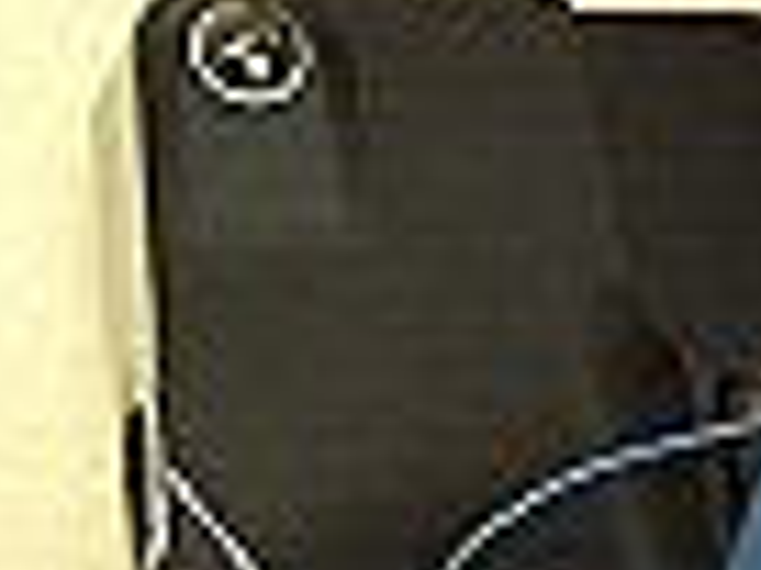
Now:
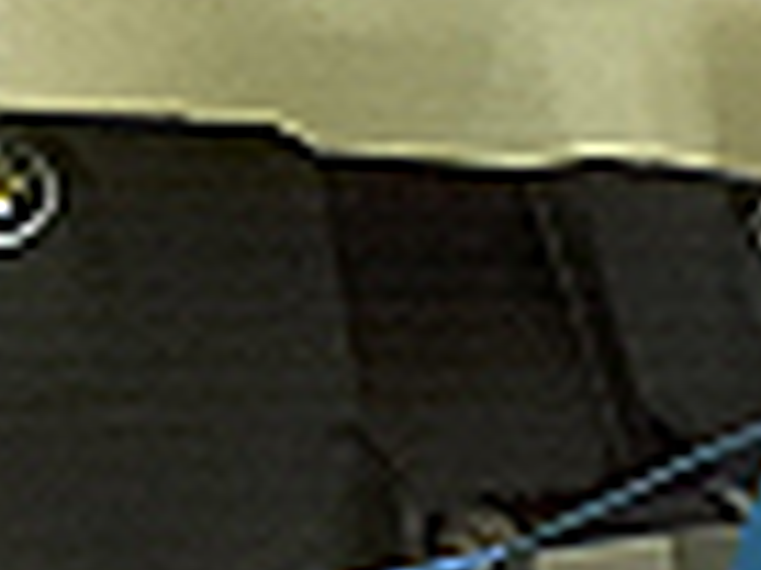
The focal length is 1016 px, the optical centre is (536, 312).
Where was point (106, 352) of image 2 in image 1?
[368, 213]
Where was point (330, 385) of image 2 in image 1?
[598, 243]
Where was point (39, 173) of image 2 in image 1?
[292, 32]
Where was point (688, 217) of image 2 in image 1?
out of view
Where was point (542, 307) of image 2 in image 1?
out of view
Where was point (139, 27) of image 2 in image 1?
out of view
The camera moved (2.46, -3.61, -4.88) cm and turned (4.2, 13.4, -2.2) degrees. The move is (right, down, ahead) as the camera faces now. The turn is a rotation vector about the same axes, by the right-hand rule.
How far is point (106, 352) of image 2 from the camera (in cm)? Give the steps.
In image 1: (368, 213)
Lens distortion: small
With the camera's turn undone = (368, 213) rotated by (-4.2, -13.4, 2.2) degrees = (113, 272)
Parallax in y = 272 - 352 = -80 px
Pixels from centre = 272 - 312 = -40 px
Depth = (focal length × move down - pixels from centre × move ahead) / parallax = (1016 × (-3.61) - (-40) × (-4.88)) / (-80) = (-3667.76 - 195.2) / (-80) = -3862.96 / (-80) = 48.3 cm
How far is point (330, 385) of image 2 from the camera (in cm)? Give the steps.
In image 1: (598, 243)
Lens distortion: small
With the camera's turn undone = (598, 243) rotated by (-4.2, -13.4, 2.2) degrees = (360, 315)
Parallax in y = 315 - 385 = -70 px
Pixels from centre = 315 - 312 = 3 px
Depth = (focal length × move down - pixels from centre × move ahead) / parallax = (1016 × (-3.61) - 3 × (-4.88)) / (-70) = (-3667.76 - (-14.64)) / (-70) = -3653.12 / (-70) = 52.2 cm
